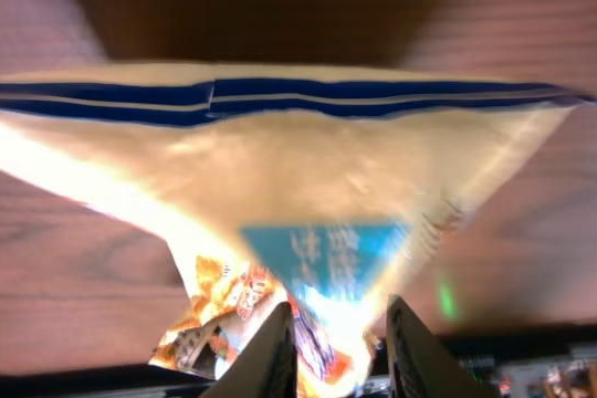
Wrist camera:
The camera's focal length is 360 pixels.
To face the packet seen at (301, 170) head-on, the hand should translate 1.3 cm to the left and 1.6 cm up.
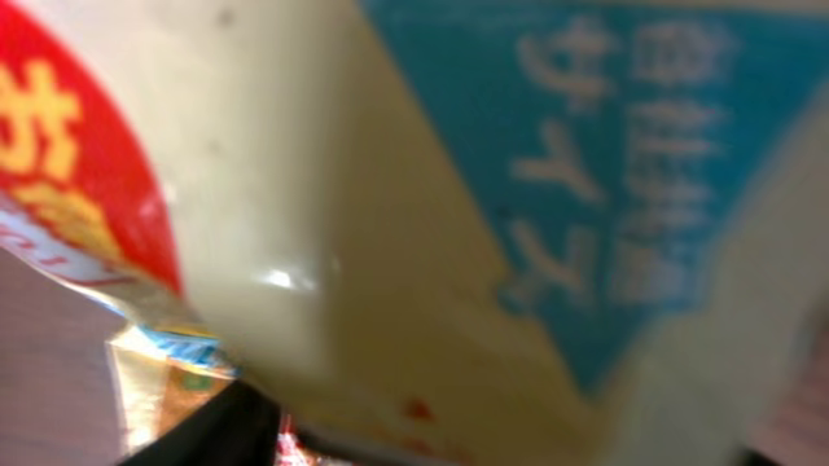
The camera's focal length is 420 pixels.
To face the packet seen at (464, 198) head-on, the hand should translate 1.2 cm to the right and 3.9 cm up.
